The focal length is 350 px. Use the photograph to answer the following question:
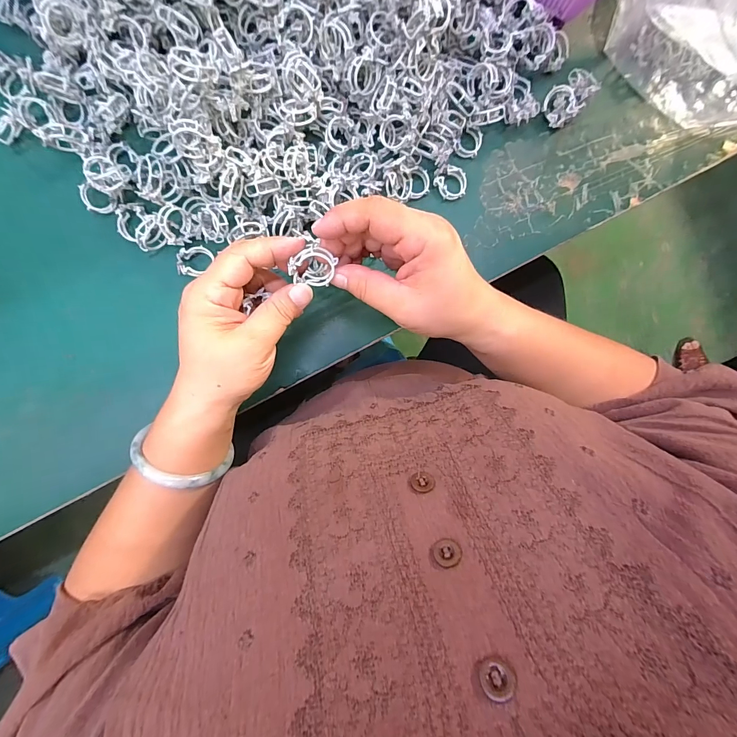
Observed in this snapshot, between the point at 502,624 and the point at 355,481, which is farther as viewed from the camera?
the point at 355,481

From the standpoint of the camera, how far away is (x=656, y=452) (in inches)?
7.43

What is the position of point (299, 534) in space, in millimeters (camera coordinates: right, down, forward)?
(-35, 84, 176)

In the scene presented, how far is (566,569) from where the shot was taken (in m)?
0.151

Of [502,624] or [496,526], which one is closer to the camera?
[502,624]

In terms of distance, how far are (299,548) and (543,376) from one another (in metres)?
0.200

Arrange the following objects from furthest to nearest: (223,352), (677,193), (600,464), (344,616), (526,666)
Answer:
(677,193) → (223,352) → (600,464) → (344,616) → (526,666)

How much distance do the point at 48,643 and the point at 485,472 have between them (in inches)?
10.67

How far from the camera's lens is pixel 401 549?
16.7cm

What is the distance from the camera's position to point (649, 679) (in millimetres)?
124

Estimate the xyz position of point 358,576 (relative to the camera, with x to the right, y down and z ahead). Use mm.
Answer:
(-5, 95, 160)

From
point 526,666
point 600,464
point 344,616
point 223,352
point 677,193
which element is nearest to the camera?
point 526,666

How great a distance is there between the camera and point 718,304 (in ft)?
3.676

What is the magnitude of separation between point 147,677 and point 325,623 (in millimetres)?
80

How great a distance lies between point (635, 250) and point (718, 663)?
4.231 ft

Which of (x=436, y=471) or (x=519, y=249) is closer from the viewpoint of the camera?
(x=436, y=471)

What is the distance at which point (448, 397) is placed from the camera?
0.240 meters

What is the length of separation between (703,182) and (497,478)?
142.3 cm

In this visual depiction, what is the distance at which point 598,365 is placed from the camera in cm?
26.4

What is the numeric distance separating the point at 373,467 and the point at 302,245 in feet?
0.471

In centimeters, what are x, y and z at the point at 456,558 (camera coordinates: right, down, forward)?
(4.1, 8.8, 16.1)

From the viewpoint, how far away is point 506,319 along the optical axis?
9.20 inches

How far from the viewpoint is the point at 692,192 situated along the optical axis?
3.498ft
